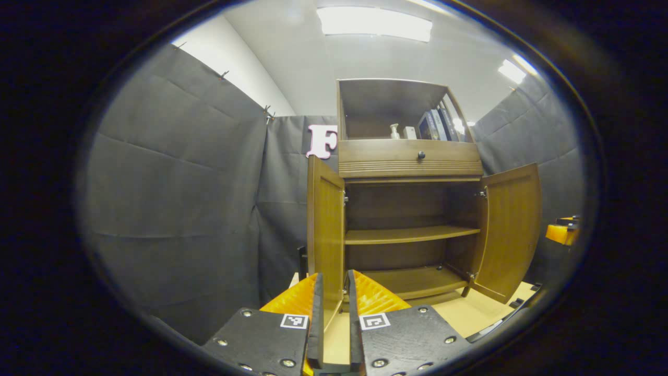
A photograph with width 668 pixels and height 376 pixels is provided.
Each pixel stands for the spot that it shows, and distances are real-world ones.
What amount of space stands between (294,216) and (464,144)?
1.086 meters

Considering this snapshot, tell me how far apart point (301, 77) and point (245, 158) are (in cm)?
196.9

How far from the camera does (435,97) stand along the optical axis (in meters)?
0.706

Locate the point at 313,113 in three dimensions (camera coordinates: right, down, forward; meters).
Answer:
(-0.365, -1.654, 2.832)

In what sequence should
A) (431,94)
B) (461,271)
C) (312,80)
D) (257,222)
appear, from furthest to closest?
(312,80) > (257,222) > (431,94) > (461,271)

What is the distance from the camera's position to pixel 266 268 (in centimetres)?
98.7

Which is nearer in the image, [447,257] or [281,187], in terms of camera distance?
[447,257]

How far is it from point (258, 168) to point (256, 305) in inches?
42.88

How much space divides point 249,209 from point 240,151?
439 mm

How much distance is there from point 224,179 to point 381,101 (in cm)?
106.6

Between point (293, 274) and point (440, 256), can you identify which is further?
point (293, 274)

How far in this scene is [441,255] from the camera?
2.569 feet

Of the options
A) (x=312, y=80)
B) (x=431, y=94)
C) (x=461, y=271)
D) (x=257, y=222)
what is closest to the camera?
(x=461, y=271)

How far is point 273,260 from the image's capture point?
1.016 meters

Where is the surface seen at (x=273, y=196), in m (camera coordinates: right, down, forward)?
(-0.418, 0.046, 1.108)

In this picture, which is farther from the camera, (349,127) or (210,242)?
(349,127)

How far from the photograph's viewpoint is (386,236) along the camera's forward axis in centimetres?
57.2

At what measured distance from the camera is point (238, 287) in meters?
0.691

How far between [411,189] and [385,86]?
2.206 ft

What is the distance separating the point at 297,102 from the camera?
100.36 inches

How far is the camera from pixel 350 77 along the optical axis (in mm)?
1960

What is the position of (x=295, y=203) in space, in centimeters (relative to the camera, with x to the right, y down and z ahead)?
(-26.1, 10.6, 111.7)

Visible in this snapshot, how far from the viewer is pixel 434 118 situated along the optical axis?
688 millimetres
